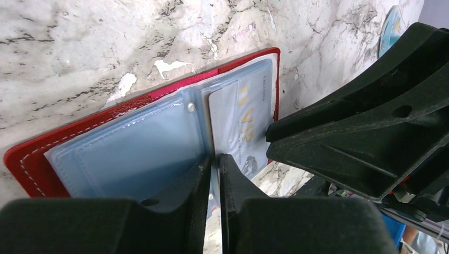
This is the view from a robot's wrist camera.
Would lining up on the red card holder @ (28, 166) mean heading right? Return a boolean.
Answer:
False
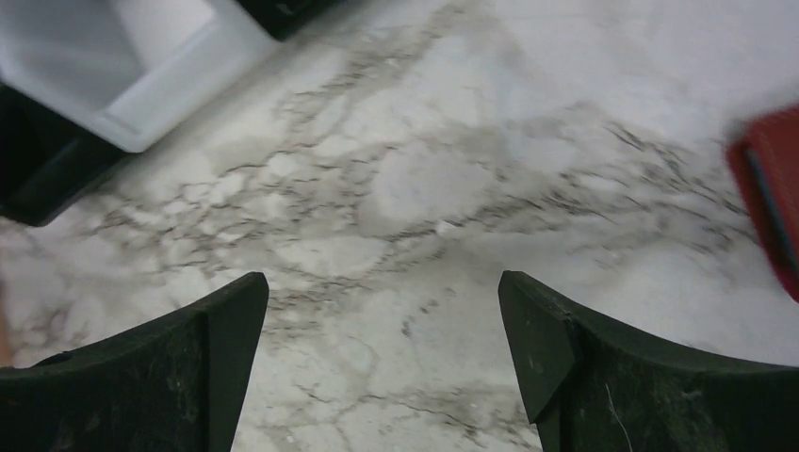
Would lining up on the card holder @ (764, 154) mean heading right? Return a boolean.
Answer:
True
